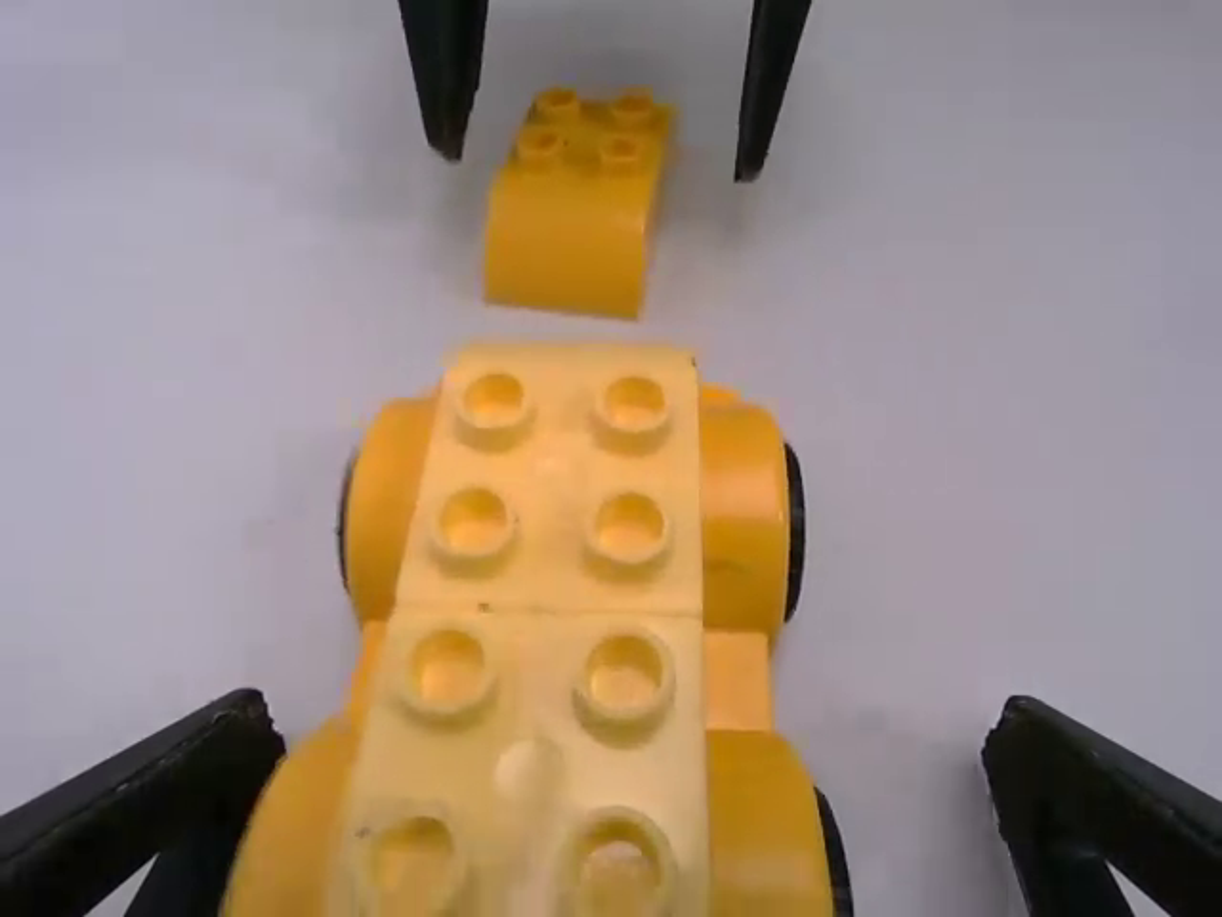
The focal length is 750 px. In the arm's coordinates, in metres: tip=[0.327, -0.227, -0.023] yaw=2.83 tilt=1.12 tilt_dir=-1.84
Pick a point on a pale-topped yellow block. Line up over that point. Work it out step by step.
Pale-topped yellow block: at (527, 784)
Where the gripper would land: (631, 736)
Gap right in the picture ≈ -0.007 m
Gap up in the picture ≈ -0.013 m
Picture right, in the arm's axes = (cos(yaw), sin(yaw)) = (cos(2.83), sin(2.83)) = (-0.952, 0.307)
Picture up, in the arm's axes = (-sin(yaw), cos(yaw)) = (-0.307, -0.952)
Move = gap right × picture right + gap up × picture up = -0.007 × (-0.952, 0.307) + (-0.013) × (-0.307, -0.952) = (0.011, 0.010) m
Goal = tip + move = (0.327, -0.227) + (0.011, 0.010) = (0.338, -0.217) m
Length of the move = √(0.011² + 0.010²) = 0.015 m
Lined up before the move (within 0.02 m)? 0.015 < 0.02, so yes
